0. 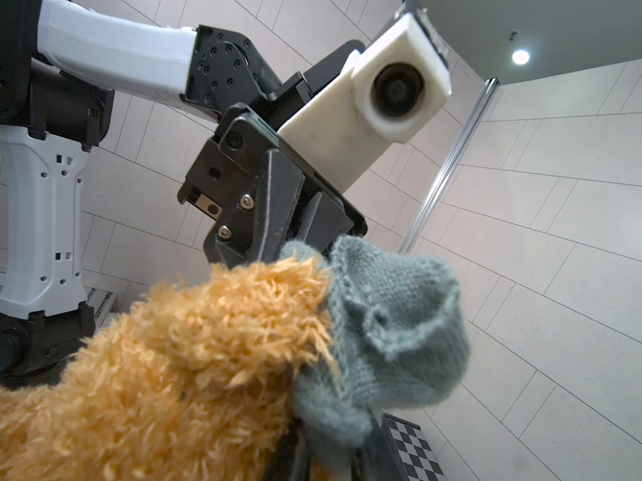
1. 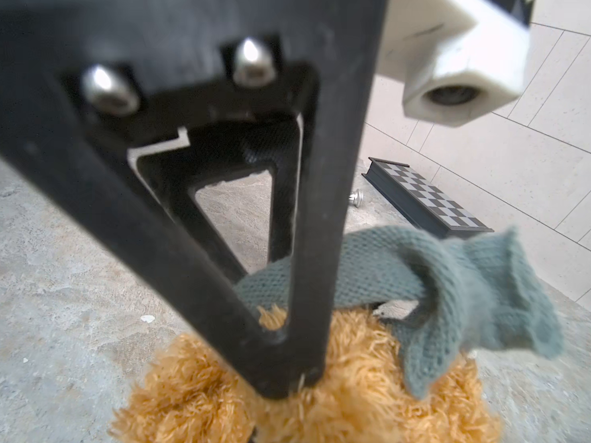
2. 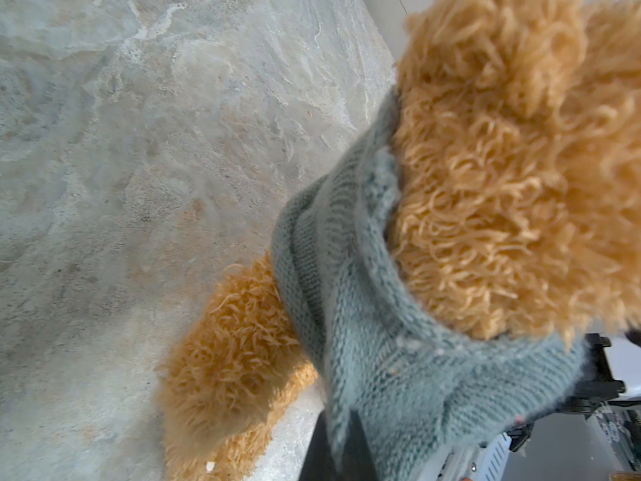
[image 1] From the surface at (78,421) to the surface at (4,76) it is 186 millimeters.
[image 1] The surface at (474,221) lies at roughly 476 millimeters from the camera.
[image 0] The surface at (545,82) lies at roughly 735 millimeters from the camera.
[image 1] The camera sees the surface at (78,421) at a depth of 150 millimeters.
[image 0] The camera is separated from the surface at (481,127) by 859 millimeters.
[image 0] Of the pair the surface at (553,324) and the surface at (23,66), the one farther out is the surface at (553,324).
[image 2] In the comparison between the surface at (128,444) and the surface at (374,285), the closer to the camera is the surface at (374,285).
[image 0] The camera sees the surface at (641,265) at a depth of 468 millimeters.
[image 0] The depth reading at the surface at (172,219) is 659 millimeters.
